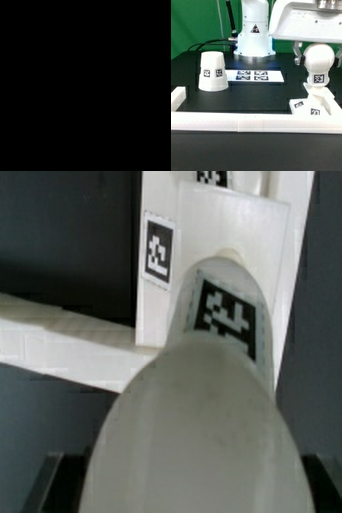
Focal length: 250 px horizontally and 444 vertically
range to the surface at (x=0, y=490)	25.3 centimeters
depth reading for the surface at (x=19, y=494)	25.2 centimeters
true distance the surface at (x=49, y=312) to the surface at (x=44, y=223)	3.9 centimeters
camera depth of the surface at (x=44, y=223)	19.6 centimeters
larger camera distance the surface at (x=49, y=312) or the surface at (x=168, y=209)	the surface at (x=49, y=312)
